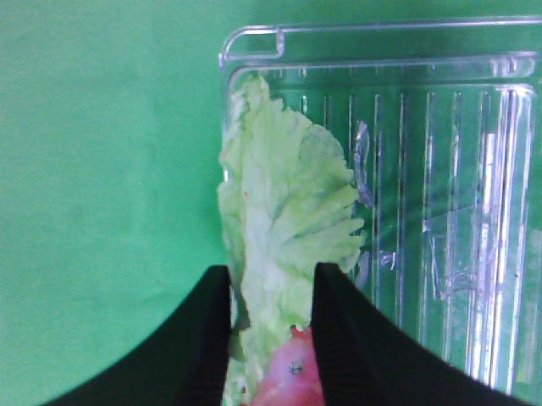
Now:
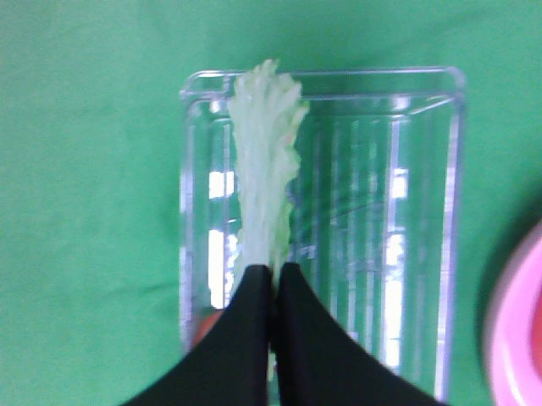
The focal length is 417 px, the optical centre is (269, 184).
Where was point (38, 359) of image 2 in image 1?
[71, 365]
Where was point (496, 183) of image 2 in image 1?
out of view
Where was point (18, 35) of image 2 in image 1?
out of view
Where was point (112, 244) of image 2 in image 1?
[144, 243]
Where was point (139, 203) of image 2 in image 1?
[174, 196]
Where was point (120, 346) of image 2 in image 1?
hidden
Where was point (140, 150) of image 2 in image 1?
[172, 131]
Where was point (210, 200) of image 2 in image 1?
hidden
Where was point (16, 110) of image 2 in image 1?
[23, 81]
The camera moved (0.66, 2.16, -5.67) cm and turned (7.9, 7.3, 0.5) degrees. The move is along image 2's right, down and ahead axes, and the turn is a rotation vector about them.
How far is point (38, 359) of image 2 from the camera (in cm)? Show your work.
Match in image 1: (71, 365)
Lens distortion: small
With the camera's turn undone = (71, 365) rotated by (-7.9, -7.3, -0.5) degrees = (-16, 458)
Disparity in y = 458 - 359 = 99 px
Pixels from centre = 458 - 184 = 274 px
Depth = (focal length · move down - pixels from centre · move ahead) / disparity = (417 · 2.16 - 274 · (-5.67)) / 99 = (900.72 - (-1553.58)) / 99 = 2454.3 / 99 = 24.8 cm
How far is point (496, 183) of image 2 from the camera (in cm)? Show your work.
Match in image 1: out of view, so can't triangulate
Depth ≈ 25.1 cm
